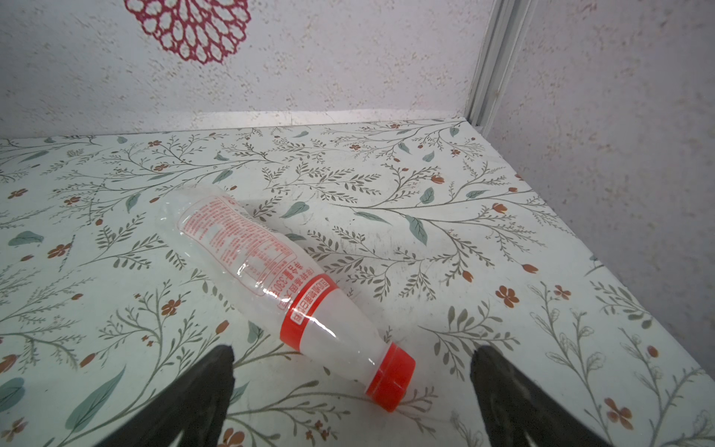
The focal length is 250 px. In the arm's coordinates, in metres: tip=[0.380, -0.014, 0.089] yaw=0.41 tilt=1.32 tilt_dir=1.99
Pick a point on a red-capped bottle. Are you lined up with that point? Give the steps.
Red-capped bottle: at (301, 294)
Spot straight below the gripper: (358, 421)
Gap right in the image ≈ -0.034 m
Gap up in the image ≈ 0.047 m
Image right, in the arm's axes = (cos(yaw), sin(yaw)) = (cos(0.41), sin(0.41)) = (0.917, 0.399)
Image up, in the arm's axes = (-sin(yaw), cos(yaw)) = (-0.399, 0.917)
Move = gap right * image right + gap up * image up = -0.034 * (0.917, 0.399) + 0.047 * (-0.399, 0.917) = (-0.050, 0.030) m
New position = tip + move = (0.380, -0.014) + (-0.050, 0.030) = (0.330, 0.016) m
Length of the move = sqrt((-0.050)^2 + 0.030^2) = 0.058 m
Lined up (within 0.02 m)? 0.058 >= 0.02, so no
